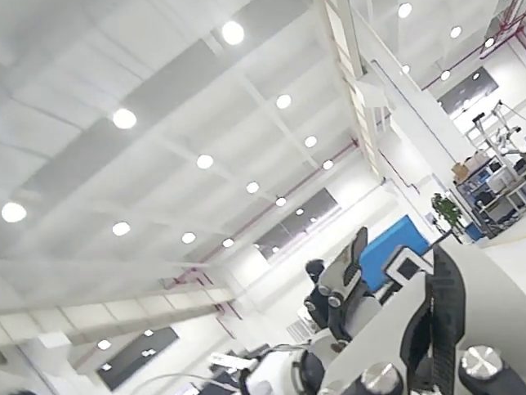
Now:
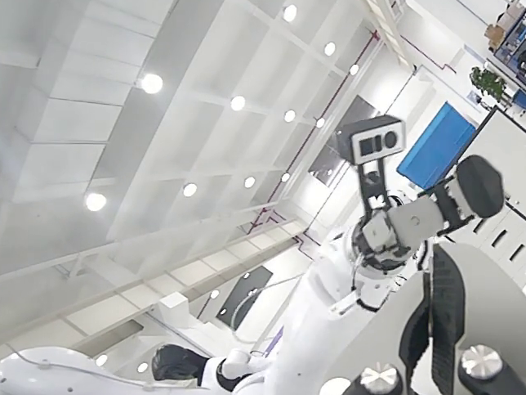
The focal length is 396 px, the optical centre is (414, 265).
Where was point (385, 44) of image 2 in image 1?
[363, 153]
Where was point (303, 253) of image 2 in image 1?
[220, 323]
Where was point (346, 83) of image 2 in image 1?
[316, 175]
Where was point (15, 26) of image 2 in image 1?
[6, 22]
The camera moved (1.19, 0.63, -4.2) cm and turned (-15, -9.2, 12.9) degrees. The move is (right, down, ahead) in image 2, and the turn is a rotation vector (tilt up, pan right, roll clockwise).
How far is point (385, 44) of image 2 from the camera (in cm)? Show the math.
In image 1: (363, 153)
Lens distortion: small
With the camera's turn undone = (363, 153) rotated by (15, 9.2, -12.9) degrees = (386, 41)
Disparity in y = 41 - 44 = -3 px, too small to triangulate
Estimated depth ~ 538.0 cm
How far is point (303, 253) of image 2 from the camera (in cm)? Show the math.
In image 1: (220, 323)
Lens distortion: too large to triangulate
Estimated depth ~ 538.4 cm
